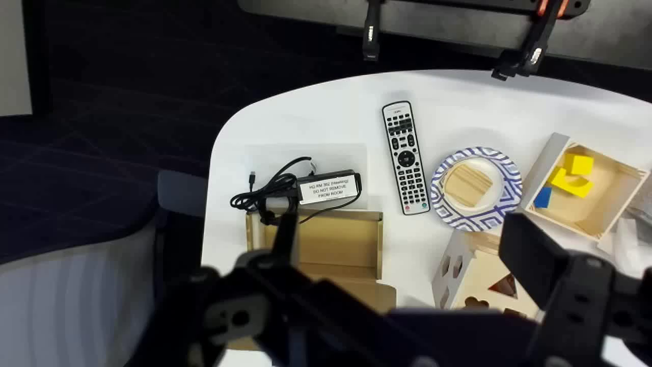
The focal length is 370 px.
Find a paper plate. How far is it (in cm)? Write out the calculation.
Position in the image: (476, 218)
Edges: (431, 189), (521, 189)
Size in the image = 521 - 431 = 90 px
Real size ~ 15.0 cm
Distance from the camera = focal length * real size / size in the image = 370 * 15.0 / 90 = 61.7 cm
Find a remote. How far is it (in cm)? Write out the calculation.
Position in the image: (397, 111)
Edges: (395, 102), (418, 213)
Size in the image = sqrt((418 - 395)**2 + (213 - 102)**2) = 113 px
Real size ~ 20.7 cm
Distance from the camera = focal length * real size / size in the image = 370 * 20.7 / 113 = 67.8 cm
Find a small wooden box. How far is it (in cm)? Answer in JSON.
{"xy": [587, 214], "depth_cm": 65.9}
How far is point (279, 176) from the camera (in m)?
0.67
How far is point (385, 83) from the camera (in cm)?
65.7
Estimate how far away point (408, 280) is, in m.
0.75
